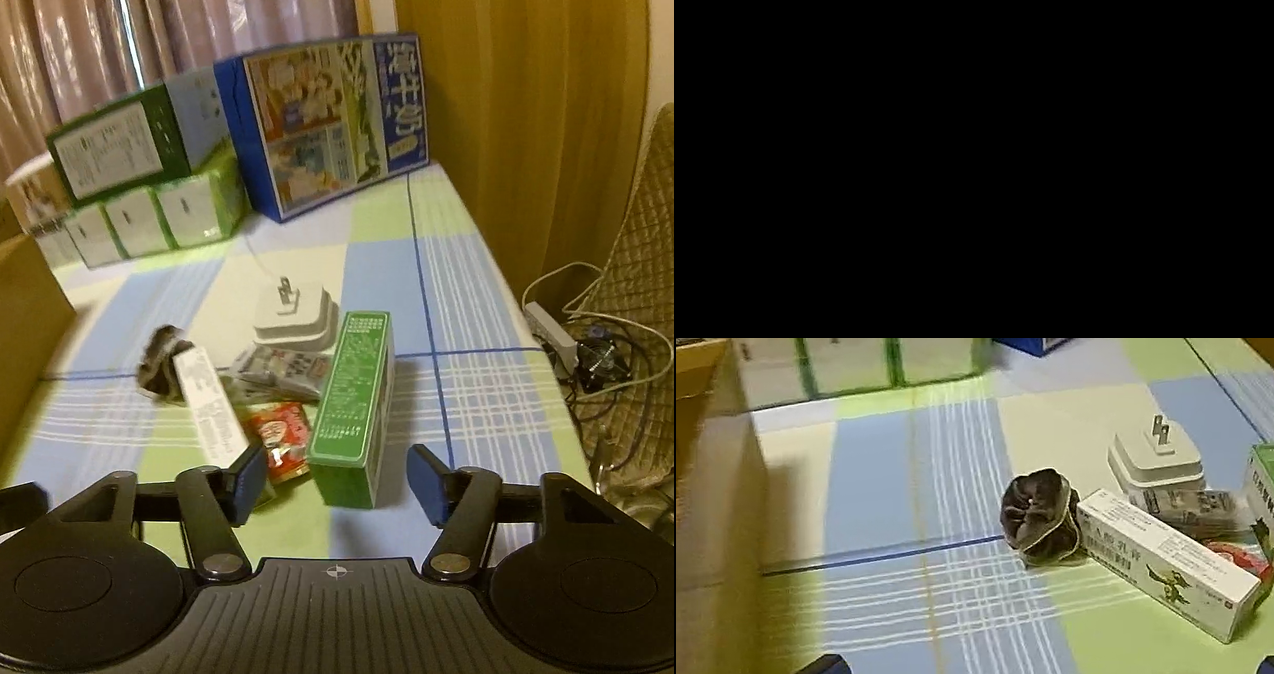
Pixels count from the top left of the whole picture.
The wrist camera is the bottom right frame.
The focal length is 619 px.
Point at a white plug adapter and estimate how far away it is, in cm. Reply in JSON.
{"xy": [1154, 462], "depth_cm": 45.0}
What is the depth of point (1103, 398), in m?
0.567
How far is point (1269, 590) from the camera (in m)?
0.395
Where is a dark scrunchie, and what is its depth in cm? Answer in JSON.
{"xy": [1037, 515], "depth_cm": 39.3}
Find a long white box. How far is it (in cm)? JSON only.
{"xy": [1171, 576], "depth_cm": 36.9}
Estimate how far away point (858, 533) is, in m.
0.429
